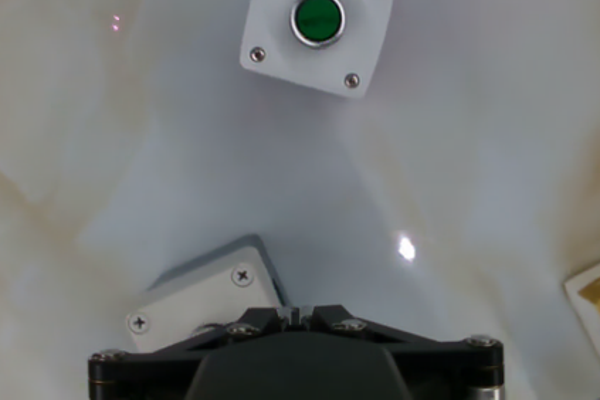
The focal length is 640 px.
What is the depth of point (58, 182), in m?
0.422
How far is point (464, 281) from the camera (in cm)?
42.8
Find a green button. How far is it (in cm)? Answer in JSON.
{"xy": [318, 19], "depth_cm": 33.2}
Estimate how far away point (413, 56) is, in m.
0.418
